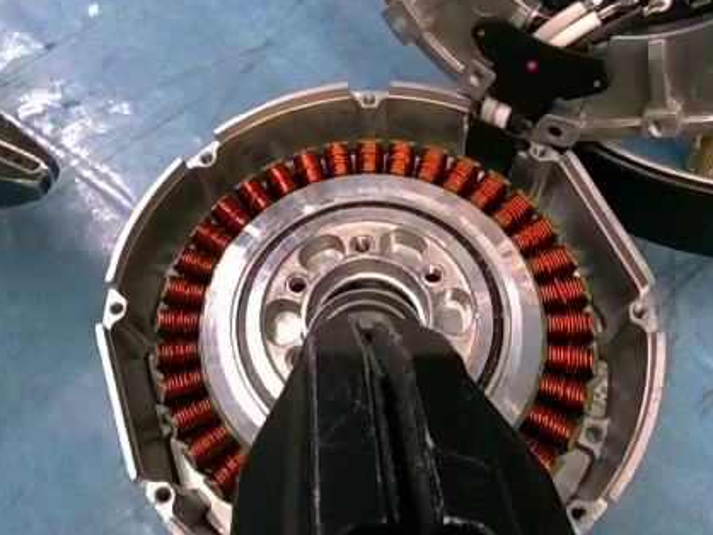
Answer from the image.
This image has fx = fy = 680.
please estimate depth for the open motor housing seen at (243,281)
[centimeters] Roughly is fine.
12 centimeters
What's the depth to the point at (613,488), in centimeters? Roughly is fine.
10 centimeters
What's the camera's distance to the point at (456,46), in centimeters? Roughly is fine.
13 centimeters
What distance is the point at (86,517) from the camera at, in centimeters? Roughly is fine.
13 centimeters
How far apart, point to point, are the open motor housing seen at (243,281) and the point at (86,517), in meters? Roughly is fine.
0.06 meters
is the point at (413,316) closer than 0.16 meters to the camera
Yes
